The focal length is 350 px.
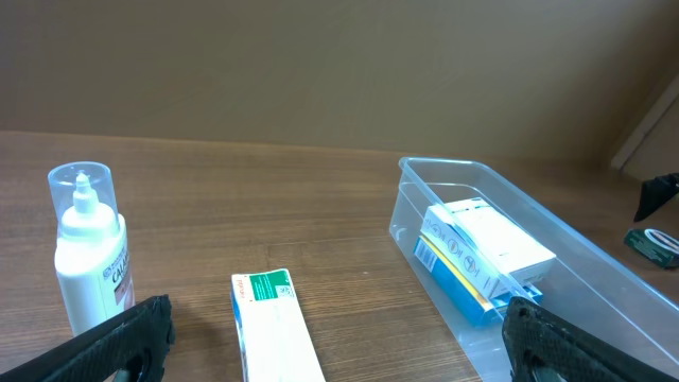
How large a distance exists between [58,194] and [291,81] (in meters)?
0.423

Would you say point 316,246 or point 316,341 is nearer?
point 316,341

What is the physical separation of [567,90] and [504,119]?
0.504 feet

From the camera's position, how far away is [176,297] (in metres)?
0.298

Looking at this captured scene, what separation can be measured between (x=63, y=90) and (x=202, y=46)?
202mm

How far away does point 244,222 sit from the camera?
40.8cm

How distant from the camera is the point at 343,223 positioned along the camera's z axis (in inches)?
17.51

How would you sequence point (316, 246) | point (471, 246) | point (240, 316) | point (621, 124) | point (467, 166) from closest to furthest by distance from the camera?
point (240, 316), point (471, 246), point (316, 246), point (467, 166), point (621, 124)

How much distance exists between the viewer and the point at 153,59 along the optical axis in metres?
0.490

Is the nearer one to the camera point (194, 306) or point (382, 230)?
point (194, 306)

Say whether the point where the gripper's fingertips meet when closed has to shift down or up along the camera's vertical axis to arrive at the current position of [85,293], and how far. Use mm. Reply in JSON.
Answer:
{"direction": "down", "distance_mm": 25}

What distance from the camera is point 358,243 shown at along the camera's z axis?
0.415m

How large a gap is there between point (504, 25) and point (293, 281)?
0.585m

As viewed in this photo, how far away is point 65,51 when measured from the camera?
17.92 inches

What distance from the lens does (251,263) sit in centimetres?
35.1

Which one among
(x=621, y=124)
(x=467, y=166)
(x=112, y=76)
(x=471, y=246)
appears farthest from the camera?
(x=621, y=124)

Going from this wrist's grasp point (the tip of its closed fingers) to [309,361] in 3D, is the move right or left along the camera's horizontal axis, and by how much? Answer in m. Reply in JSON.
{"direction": "left", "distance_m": 0.021}

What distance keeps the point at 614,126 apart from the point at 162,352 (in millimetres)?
1076

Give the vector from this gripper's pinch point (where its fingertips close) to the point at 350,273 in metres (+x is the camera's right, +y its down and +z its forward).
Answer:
(0.012, 0.053, 0.273)

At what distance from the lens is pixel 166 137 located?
556 millimetres

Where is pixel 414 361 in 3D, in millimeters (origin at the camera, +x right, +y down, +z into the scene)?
(62, 143, 289)

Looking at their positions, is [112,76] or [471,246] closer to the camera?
[471,246]

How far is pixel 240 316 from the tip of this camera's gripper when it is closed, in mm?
193

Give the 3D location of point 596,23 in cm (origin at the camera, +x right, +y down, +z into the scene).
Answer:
(50.2, -32.9, 66.7)

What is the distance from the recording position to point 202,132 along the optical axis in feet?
1.865

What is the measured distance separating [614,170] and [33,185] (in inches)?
45.74

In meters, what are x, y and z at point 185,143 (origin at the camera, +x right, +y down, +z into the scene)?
(-0.251, -0.078, 0.554)
